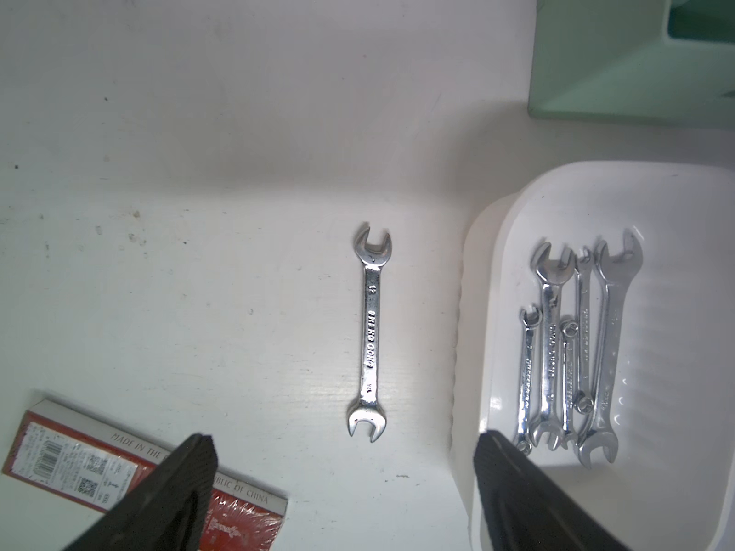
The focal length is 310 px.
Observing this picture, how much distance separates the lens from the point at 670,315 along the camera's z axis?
0.768ft

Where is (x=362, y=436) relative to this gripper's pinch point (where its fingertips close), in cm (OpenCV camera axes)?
(0.1, 6.8, 14.7)

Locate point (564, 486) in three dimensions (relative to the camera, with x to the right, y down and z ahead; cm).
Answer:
(16.1, 16.3, 26.6)

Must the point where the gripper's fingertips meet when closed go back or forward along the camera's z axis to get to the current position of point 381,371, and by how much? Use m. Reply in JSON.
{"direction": "forward", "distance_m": 0.142}

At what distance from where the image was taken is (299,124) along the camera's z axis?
206mm

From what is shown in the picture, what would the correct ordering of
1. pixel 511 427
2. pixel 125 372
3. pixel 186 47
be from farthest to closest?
1. pixel 511 427
2. pixel 125 372
3. pixel 186 47

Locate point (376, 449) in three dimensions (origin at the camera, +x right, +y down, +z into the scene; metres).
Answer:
(0.006, 0.128, 0.245)

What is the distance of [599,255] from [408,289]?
0.14m

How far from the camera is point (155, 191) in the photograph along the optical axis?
20.0 cm

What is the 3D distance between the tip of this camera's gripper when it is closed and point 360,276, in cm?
13.9

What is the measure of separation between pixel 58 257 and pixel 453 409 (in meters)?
0.30

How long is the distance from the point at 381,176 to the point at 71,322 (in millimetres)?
238

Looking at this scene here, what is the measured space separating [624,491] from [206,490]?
31.4cm

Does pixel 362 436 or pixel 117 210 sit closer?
pixel 117 210

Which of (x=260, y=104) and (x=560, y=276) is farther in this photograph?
(x=560, y=276)

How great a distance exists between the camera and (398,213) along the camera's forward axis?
222 mm

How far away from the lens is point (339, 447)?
241 mm

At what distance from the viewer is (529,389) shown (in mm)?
250

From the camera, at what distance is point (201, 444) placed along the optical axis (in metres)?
0.09

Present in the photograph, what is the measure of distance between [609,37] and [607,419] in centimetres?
25.1

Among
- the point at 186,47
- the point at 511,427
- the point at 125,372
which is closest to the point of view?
the point at 186,47

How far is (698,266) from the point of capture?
0.711ft

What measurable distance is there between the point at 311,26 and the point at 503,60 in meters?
0.13

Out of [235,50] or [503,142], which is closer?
[235,50]

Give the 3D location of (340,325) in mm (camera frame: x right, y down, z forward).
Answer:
(-21, 35, 229)

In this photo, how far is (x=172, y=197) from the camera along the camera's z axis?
20.2 centimetres

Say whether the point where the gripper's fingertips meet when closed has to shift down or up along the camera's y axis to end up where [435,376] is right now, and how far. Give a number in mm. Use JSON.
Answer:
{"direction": "down", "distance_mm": 23}
